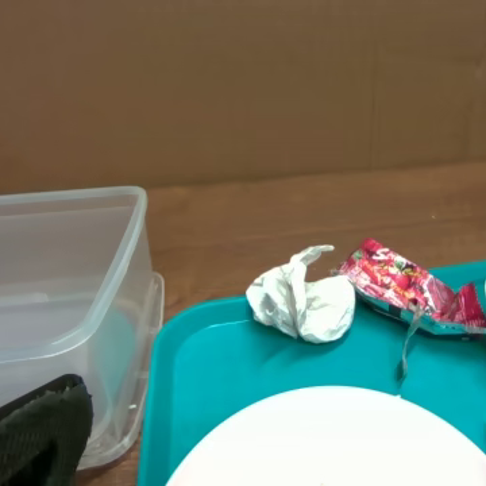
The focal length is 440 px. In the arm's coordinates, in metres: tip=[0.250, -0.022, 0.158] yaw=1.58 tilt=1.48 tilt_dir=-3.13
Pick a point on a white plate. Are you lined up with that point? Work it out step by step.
White plate: at (321, 436)
Going straight down, the gripper lands: below the picture
Gap right in the picture ≈ 0.010 m
Gap up in the picture ≈ 0.100 m
Picture right, in the arm's axes = (cos(yaw), sin(yaw)) = (cos(1.58), sin(1.58)) = (-0.009, 1.000)
Picture up, in the arm's axes = (-sin(yaw), cos(yaw)) = (-1.000, -0.009)
Move = gap right * picture right + gap up * picture up = 0.010 * (-0.009, 1.000) + 0.100 * (-1.000, -0.009) = (-0.100, 0.009) m
New position = tip + move = (0.250, -0.022) + (-0.100, 0.009) = (0.150, -0.013) m
Distance to move = sqrt((-0.100)^2 + 0.009^2) = 0.100 m
Lined up (within 0.02 m)? 0.100 >= 0.02, so no
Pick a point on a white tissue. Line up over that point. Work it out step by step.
White tissue: at (307, 309)
Going straight down, the gripper lands: below the picture
Gap right in the picture ≈ 0.002 m
Gap up in the picture ≈ 0.186 m
Picture right, in the arm's axes = (cos(yaw), sin(yaw)) = (cos(1.58), sin(1.58)) = (-0.009, 1.000)
Picture up, in the arm's axes = (-sin(yaw), cos(yaw)) = (-1.000, -0.009)
Move = gap right * picture right + gap up * picture up = 0.002 * (-0.009, 1.000) + 0.186 * (-1.000, -0.009) = (-0.186, 0.000) m
New position = tip + move = (0.250, -0.022) + (-0.186, 0.000) = (0.064, -0.022) m
Distance to move = sqrt((-0.186)^2 + 0.000^2) = 0.186 m
Lined up to begin with (within 0.02 m)? 0.186 >= 0.02, so no
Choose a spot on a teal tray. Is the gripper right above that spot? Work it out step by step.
Teal tray: at (226, 362)
Going straight down, the gripper lands: below the picture
Gap right in the picture ≈ -0.058 m
Gap up in the picture ≈ 0.169 m
Picture right, in the arm's axes = (cos(yaw), sin(yaw)) = (cos(1.58), sin(1.58)) = (-0.009, 1.000)
Picture up, in the arm's axes = (-sin(yaw), cos(yaw)) = (-1.000, -0.009)
Move = gap right * picture right + gap up * picture up = -0.058 * (-0.009, 1.000) + 0.169 * (-1.000, -0.009) = (-0.168, -0.060) m
New position = tip + move = (0.250, -0.022) + (-0.168, -0.060) = (0.082, -0.082) m
Distance to move = sqrt((-0.168)^2 + (-0.060)^2) = 0.178 m
Lined up (within 0.02 m)? 0.178 >= 0.02, so no
